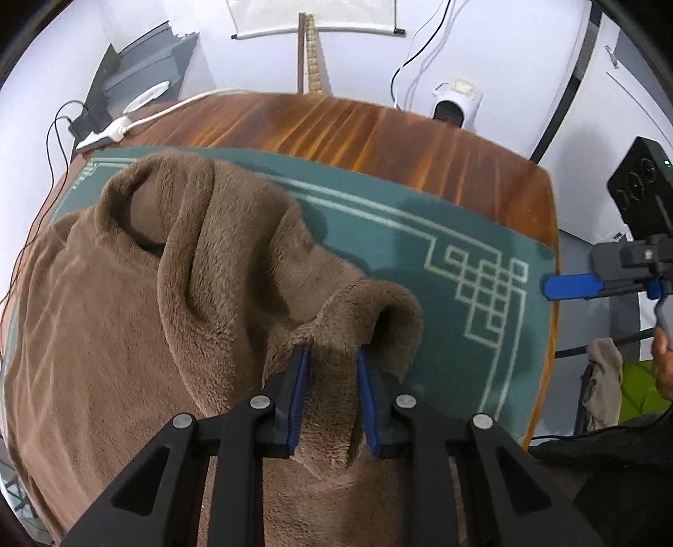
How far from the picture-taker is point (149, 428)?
0.411 ft

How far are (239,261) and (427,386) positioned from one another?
0.14 m

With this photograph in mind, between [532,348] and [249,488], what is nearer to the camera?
[249,488]

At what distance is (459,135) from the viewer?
9.14 inches

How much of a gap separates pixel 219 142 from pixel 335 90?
3.416ft

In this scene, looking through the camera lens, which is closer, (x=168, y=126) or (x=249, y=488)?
(x=249, y=488)

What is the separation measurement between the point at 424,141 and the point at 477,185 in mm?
74

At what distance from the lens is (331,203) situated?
0.20 meters

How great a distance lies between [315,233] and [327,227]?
0.01 meters

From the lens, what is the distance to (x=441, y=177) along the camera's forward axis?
8.15 inches

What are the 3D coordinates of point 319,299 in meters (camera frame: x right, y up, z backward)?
(-0.007, -0.008, -0.155)

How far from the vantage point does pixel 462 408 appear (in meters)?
0.14

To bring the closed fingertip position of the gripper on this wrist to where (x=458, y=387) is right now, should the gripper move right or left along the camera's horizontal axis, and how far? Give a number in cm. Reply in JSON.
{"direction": "right", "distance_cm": 8.2}

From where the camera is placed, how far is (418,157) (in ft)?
0.72

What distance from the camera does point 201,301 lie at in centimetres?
13.5

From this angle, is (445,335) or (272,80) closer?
(445,335)

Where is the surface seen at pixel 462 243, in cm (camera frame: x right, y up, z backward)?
(10.1, 3.3, -17.9)

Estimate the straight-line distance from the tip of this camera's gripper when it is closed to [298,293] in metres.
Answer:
0.05

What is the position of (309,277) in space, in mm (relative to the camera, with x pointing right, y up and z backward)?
(-14, 5, -160)

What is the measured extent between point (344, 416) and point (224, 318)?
8.1 cm

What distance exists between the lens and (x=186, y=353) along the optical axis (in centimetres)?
12.1

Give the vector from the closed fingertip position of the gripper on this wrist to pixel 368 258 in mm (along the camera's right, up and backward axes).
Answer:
(26, 54, -49)

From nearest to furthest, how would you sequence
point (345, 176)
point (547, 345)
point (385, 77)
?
point (547, 345) → point (345, 176) → point (385, 77)

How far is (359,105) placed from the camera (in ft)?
0.85

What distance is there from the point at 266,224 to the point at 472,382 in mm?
170

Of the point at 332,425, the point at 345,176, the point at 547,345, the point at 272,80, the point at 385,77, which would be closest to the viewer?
the point at 332,425

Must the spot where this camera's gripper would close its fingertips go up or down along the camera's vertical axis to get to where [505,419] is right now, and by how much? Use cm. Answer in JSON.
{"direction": "down", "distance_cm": 5.7}
